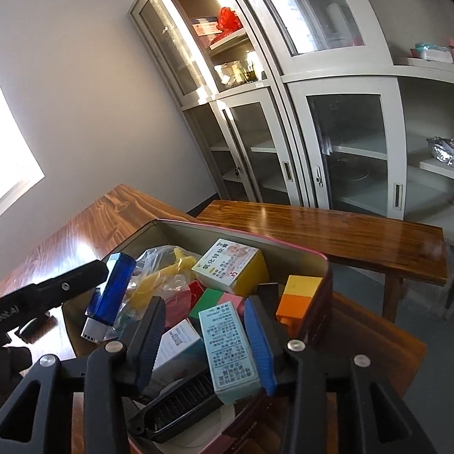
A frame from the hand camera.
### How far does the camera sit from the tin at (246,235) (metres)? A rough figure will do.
Around 0.21 m

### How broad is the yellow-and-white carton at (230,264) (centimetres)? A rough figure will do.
Around 7 cm

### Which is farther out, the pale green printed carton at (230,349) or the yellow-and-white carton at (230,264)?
The yellow-and-white carton

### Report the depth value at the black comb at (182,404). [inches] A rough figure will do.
Around 5 in

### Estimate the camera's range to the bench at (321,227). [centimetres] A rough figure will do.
Around 71 cm

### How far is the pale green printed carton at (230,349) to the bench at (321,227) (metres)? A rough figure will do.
Around 0.71 m

